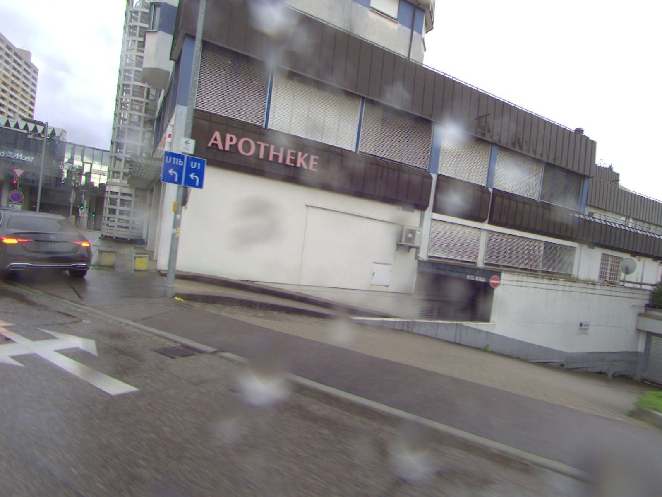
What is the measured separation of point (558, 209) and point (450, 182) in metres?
7.96

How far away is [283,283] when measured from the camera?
14.8m

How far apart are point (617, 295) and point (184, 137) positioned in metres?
17.5

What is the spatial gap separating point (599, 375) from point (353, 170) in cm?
1301

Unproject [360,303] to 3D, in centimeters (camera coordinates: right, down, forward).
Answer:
(120, 214, 1632)

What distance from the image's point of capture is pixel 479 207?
60.4 ft

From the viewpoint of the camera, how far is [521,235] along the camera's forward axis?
784 inches

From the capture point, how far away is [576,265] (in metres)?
22.4

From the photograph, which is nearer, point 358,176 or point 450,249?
point 358,176

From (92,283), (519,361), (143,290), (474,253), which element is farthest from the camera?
(474,253)

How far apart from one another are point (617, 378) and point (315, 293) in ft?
44.8

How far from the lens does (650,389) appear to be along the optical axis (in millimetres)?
15804

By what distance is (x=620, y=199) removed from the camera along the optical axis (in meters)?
32.1

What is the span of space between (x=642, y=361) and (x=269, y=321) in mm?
18223

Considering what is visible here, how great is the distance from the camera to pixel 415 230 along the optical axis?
54.4ft

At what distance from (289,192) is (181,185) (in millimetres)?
6172

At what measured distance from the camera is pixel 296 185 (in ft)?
48.7

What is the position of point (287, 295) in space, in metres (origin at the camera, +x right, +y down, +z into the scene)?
(-1.48, 1.54, 14.12)

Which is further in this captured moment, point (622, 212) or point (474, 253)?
point (622, 212)

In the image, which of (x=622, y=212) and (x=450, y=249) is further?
(x=622, y=212)

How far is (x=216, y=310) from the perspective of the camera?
8513 millimetres

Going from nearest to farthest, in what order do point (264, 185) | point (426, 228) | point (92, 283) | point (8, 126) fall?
point (92, 283) < point (264, 185) < point (426, 228) < point (8, 126)

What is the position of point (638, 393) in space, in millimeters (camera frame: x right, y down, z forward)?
(10469, 4735, 13177)
